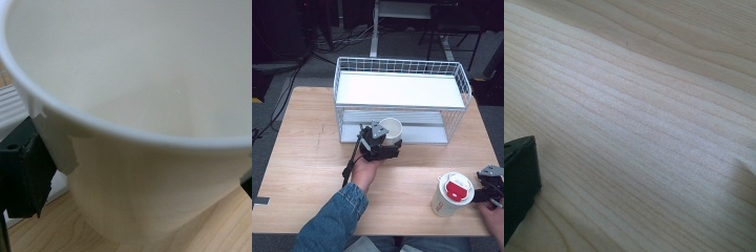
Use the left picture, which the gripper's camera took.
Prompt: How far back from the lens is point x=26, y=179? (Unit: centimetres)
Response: approx. 7.0cm

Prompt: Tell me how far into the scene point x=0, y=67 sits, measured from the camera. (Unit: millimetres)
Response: approx. 310mm

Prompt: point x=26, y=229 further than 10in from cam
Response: no

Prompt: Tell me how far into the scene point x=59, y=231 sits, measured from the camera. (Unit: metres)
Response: approx. 0.176m

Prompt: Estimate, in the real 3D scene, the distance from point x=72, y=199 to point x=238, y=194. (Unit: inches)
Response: approx. 5.9in

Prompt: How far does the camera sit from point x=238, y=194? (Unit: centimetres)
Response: approx. 21.1cm

